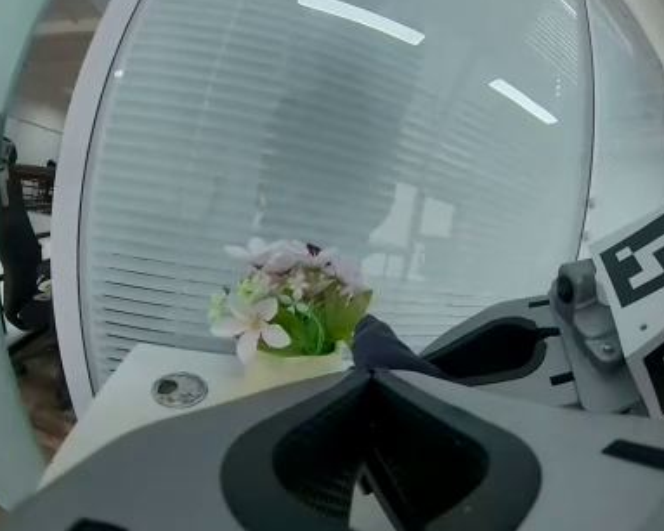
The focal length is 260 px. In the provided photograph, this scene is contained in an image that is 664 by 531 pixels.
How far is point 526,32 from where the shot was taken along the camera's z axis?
1.231 ft

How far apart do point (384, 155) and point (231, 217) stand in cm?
25.7

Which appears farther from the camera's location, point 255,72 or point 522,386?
point 255,72

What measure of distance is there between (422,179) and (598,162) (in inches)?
24.42

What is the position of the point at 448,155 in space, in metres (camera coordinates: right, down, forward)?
(0.208, -0.199, 0.416)

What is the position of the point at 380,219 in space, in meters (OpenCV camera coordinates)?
(0.080, -0.076, 0.421)

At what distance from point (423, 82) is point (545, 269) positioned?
535mm

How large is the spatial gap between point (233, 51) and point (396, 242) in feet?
1.317

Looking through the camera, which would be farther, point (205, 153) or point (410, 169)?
point (410, 169)

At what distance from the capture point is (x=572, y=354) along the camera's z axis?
0.351 ft

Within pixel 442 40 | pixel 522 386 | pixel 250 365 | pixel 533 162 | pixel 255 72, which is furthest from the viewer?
pixel 533 162

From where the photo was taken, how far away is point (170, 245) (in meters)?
0.365

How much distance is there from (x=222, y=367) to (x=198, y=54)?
1.486 feet

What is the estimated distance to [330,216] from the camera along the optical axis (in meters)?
0.404

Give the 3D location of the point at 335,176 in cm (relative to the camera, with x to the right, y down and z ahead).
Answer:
(0.4, -13.8, 39.0)

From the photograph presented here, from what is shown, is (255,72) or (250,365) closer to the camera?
(250,365)

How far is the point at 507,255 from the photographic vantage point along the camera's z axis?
495 millimetres

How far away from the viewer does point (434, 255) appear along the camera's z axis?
1.501ft

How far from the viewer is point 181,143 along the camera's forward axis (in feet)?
1.092

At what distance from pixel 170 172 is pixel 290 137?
0.182 meters

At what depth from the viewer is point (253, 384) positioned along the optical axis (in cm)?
29.4

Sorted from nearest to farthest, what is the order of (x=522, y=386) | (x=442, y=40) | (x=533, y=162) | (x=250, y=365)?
(x=522, y=386) → (x=250, y=365) → (x=442, y=40) → (x=533, y=162)

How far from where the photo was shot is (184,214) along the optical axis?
0.359 metres
